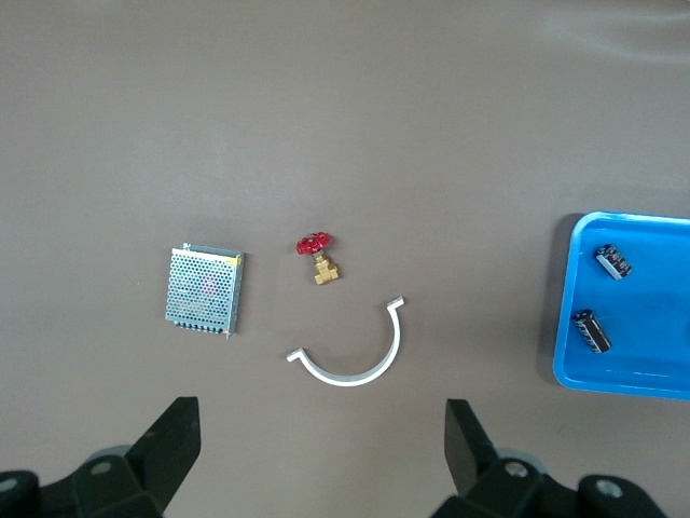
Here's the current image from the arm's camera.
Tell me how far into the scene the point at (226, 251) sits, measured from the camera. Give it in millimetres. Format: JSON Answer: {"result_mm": 644}
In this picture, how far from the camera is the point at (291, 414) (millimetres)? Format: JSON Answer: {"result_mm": 672}
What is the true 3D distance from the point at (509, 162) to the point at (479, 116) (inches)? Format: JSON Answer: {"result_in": 3.2}
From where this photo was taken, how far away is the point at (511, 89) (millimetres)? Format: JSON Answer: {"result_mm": 606}
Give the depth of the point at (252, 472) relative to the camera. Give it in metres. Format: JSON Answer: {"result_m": 0.685}
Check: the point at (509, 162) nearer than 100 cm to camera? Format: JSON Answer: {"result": true}
